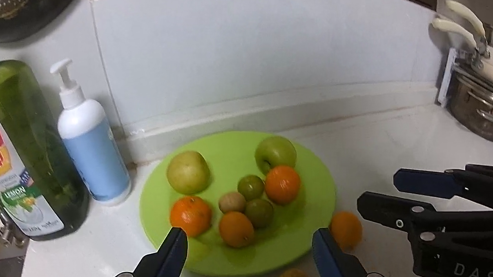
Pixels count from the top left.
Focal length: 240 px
To start with the rightmost of the two items in the image, which should the arm pick up, the white-blue pump bottle seen at (86,133) or the orange seen at (281,180)? Return JSON.

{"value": "the orange"}

Would light from a torch held at the green dish soap bottle seen at (48,194) have to travel right or left across the picture to reach the orange seen at (281,180)? Return JSON.

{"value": "right"}

If we cropped this photo down to only its right half, would the green dish soap bottle seen at (48,194) still be in it? Return JSON.

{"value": "no"}

From the middle of the image, which direction, right or left, should a sideways sweep go so that it reaches the border having never met the white-blue pump bottle seen at (86,133)? Return JSON.

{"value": "right"}

